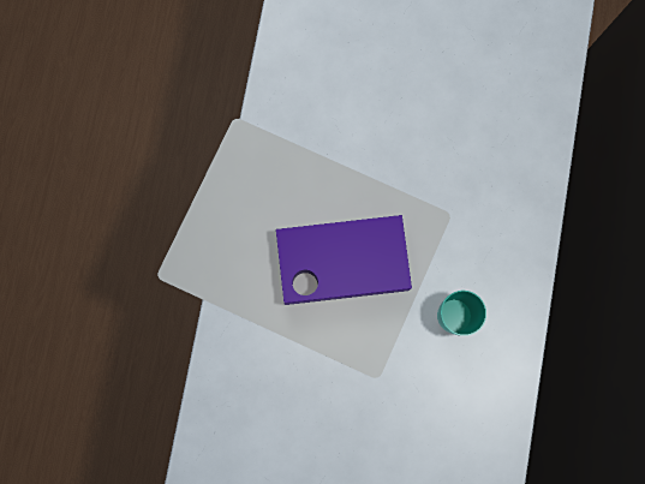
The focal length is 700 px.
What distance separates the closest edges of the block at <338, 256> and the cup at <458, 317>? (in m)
0.051
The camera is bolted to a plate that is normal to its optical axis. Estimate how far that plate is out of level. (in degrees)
10
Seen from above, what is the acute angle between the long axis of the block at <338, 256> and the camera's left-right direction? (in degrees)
7
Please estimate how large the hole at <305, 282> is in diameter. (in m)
0.041
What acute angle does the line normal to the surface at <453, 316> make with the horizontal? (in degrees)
90
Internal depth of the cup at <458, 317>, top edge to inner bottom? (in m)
0.067
